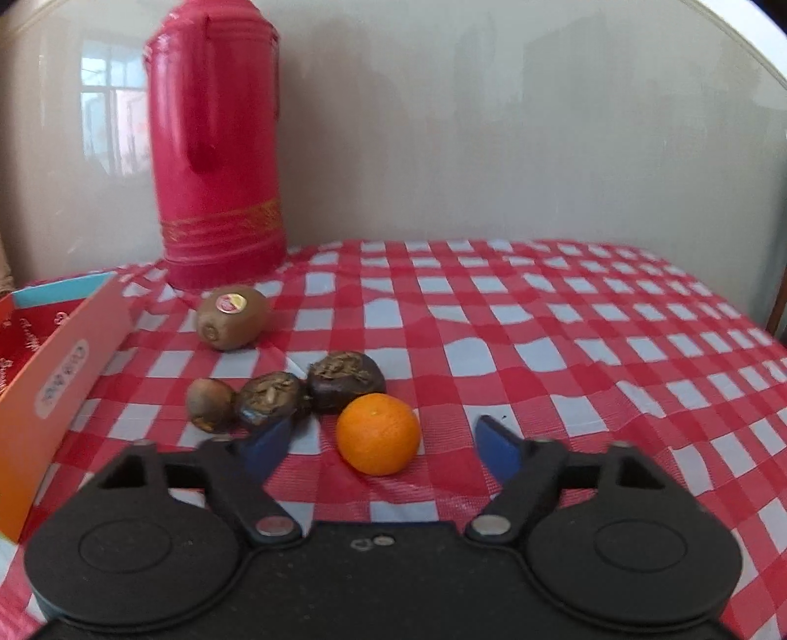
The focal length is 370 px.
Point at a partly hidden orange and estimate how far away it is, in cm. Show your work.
Position in the image: (378, 432)
Edges: (336, 434), (420, 434)
Size in the image = 420 − 336 = 84 px
Physical size ≈ 3.7 cm
Depth = focal length × physical size / size in the image = 370 × 3.7 / 84 = 16.3 cm
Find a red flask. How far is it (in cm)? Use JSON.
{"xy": [211, 61], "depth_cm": 23.5}
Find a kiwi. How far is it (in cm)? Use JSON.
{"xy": [233, 314], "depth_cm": 23.6}
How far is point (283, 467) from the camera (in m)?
0.166
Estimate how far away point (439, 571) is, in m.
0.046
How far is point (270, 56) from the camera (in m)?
0.287
